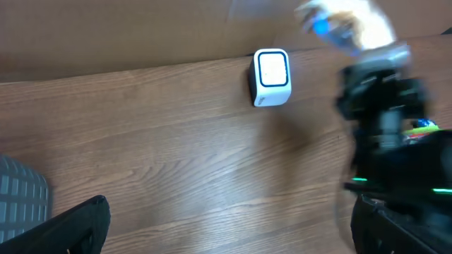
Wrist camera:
Looking at this frame, how far are the fingertips from the grey bin @ (x=25, y=204)? 16.5 inches
